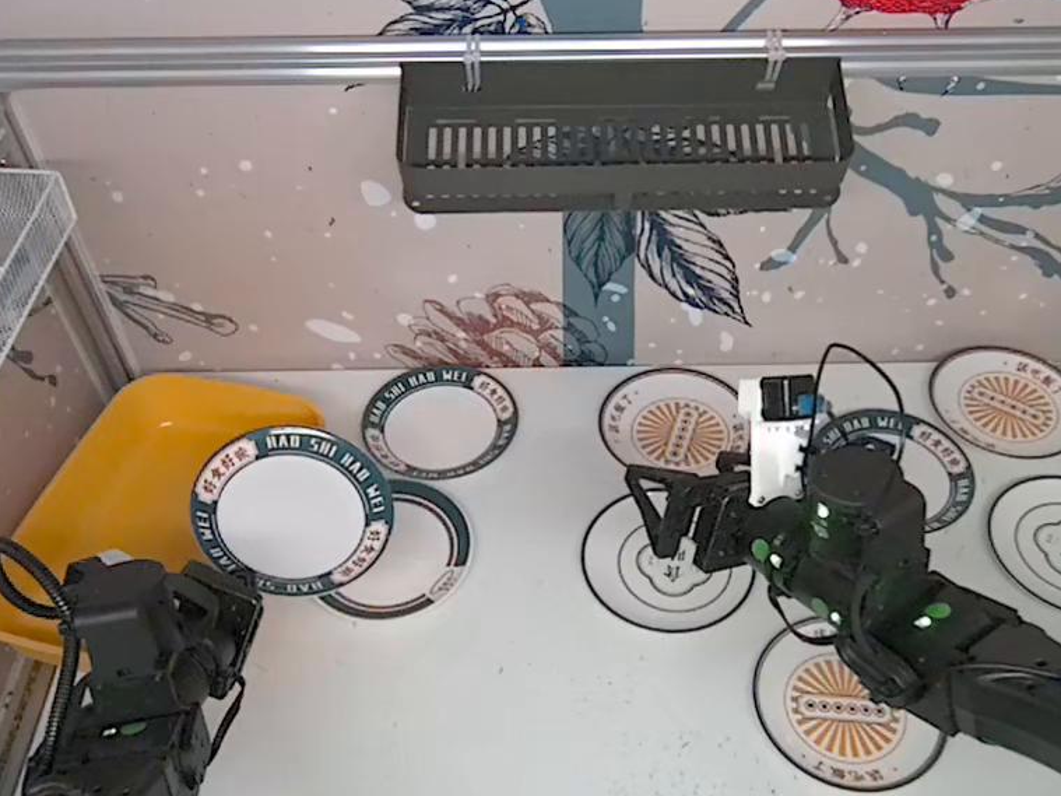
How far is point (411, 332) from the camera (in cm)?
122.7
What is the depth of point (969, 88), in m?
0.99
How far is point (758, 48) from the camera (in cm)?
92.9
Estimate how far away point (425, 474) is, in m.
1.12
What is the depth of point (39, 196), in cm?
88.8
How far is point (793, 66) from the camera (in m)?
0.92
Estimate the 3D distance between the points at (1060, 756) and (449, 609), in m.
0.56
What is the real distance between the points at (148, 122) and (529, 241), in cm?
40.6
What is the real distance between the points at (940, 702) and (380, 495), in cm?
54.3
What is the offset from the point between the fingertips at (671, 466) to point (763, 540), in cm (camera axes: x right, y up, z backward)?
5.2, -5.1, 10.3
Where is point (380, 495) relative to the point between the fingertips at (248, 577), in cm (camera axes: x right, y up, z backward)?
10.1, 6.8, -7.7
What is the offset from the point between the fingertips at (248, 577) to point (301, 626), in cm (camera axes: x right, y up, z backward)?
1.2, -6.4, -13.6
